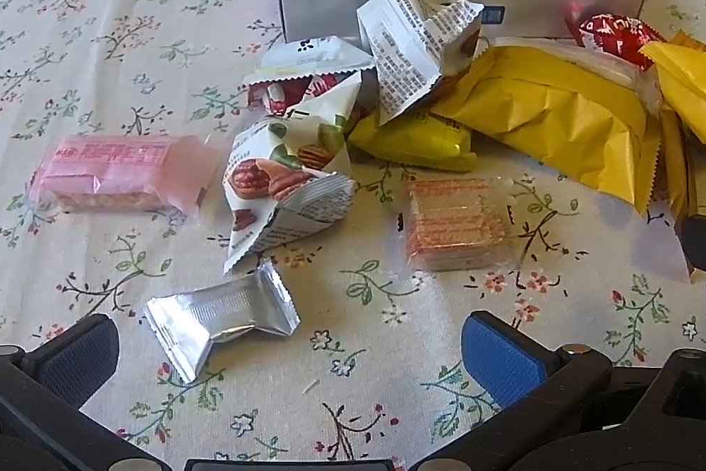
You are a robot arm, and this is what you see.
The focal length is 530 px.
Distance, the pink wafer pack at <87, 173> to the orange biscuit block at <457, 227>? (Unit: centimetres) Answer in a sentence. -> Measured point to point, the pink wafer pack at <87, 173> and the orange biscuit block at <457, 227> are 17.8 centimetres apart.
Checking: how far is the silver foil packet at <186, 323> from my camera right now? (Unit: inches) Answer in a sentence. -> From where the picture was taken, the silver foil packet at <186, 323> is about 8.2 inches away.
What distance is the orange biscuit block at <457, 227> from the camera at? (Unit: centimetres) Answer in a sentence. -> The range from the camera to the orange biscuit block at <457, 227> is 21.0 centimetres.
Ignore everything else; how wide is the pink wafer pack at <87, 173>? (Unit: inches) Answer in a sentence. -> The real width of the pink wafer pack at <87, 173> is roughly 1.5 inches.
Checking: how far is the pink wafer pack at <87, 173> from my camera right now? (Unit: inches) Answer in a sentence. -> The pink wafer pack at <87, 173> appears at a camera distance of 10.0 inches.
